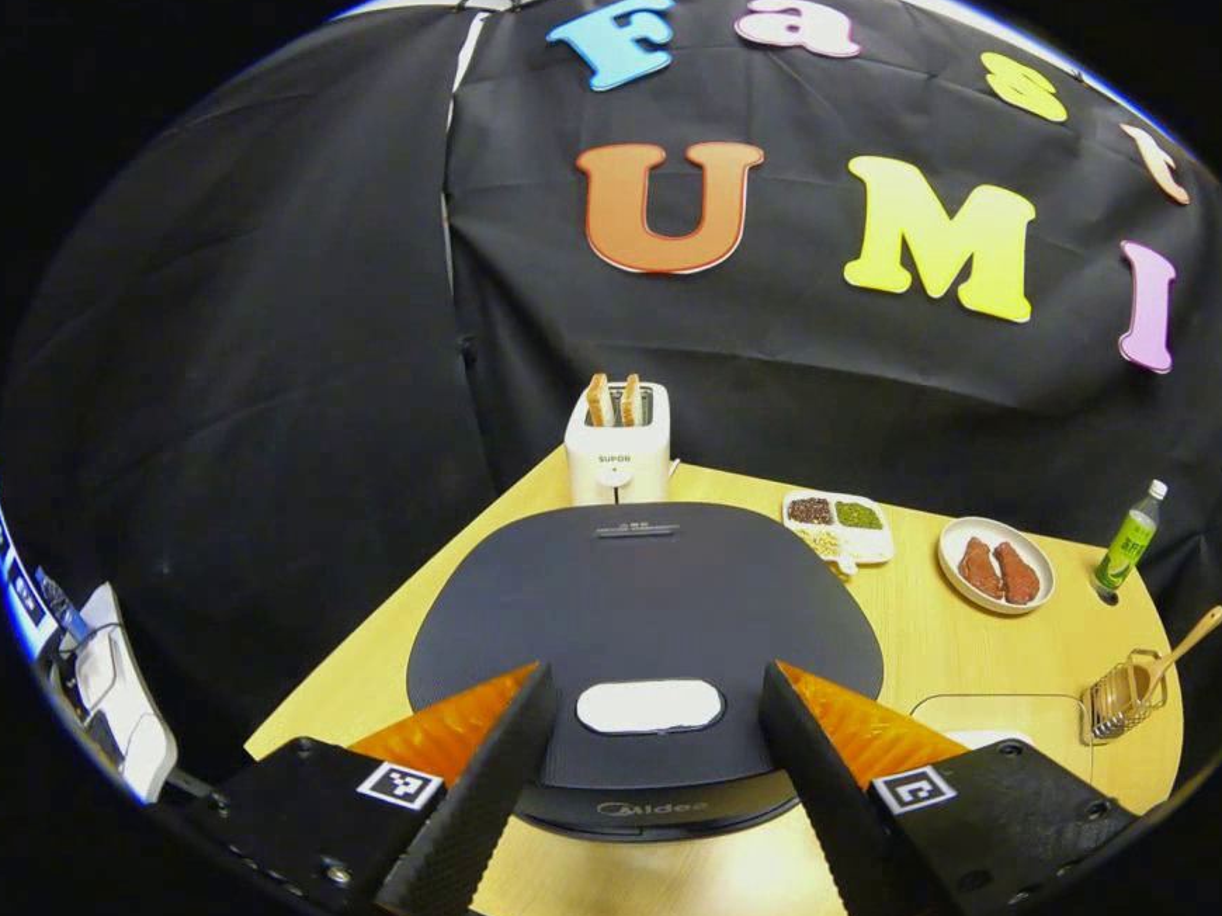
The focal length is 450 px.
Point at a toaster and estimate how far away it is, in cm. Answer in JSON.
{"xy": [618, 441], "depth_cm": 45.1}
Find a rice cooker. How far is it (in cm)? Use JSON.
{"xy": [646, 611], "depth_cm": 17.4}
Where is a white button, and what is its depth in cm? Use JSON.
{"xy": [648, 707], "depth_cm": 13.3}
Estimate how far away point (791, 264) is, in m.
0.60
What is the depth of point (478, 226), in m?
0.64
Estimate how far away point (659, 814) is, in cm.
12.2
